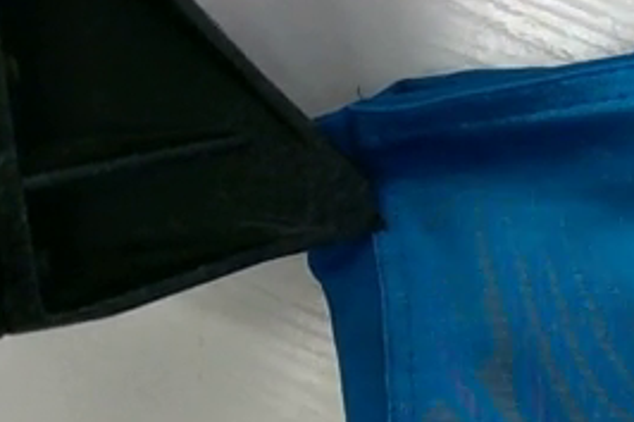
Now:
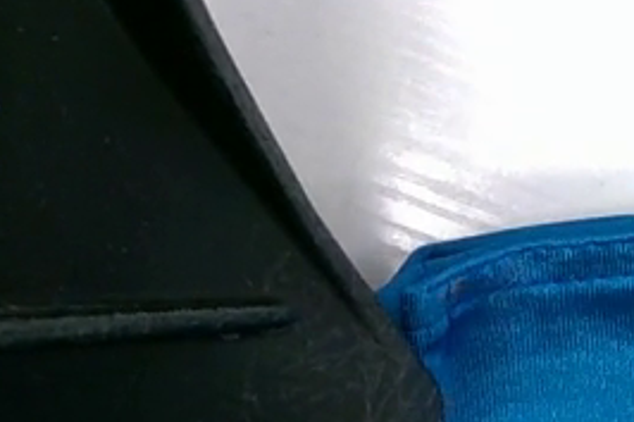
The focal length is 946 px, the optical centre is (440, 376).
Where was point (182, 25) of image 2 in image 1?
moved
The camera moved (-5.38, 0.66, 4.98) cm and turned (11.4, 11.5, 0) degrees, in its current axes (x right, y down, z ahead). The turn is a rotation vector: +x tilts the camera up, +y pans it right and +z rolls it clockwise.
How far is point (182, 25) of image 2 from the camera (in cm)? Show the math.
In image 1: it moved, so can't triangulate
Depth by eye ≈ 7.8 cm
